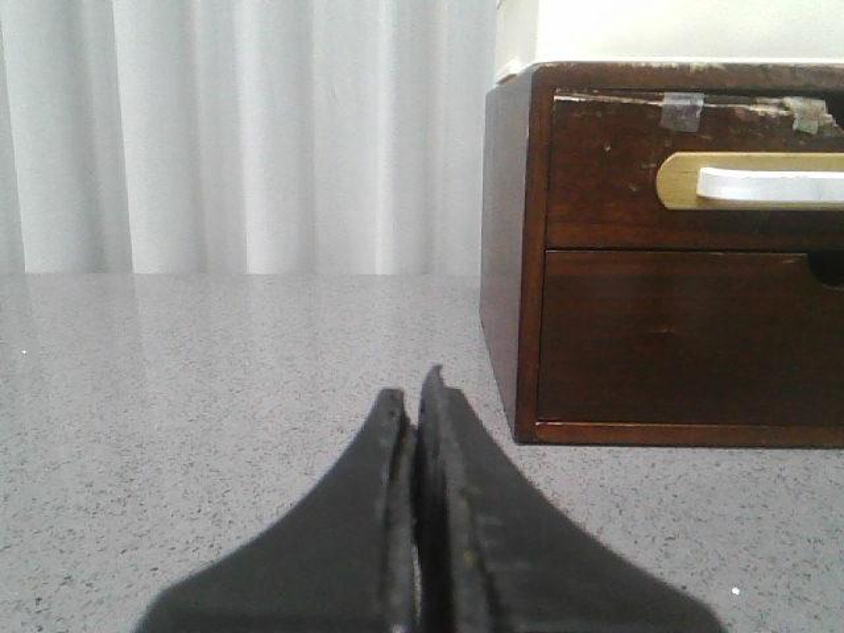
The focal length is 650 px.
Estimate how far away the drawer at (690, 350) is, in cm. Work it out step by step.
Physical span ≈ 9.9 cm
Edges: (690, 423), (692, 252)
Span in pixels = √((692 − 690)² + (423 − 252)²) = 171 px
Depth = focal length × physical span / span in pixels = 650 × 9.9 / 171 = 37.6 cm
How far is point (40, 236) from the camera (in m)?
0.785
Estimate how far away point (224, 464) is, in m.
0.352
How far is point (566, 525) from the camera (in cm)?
6.9
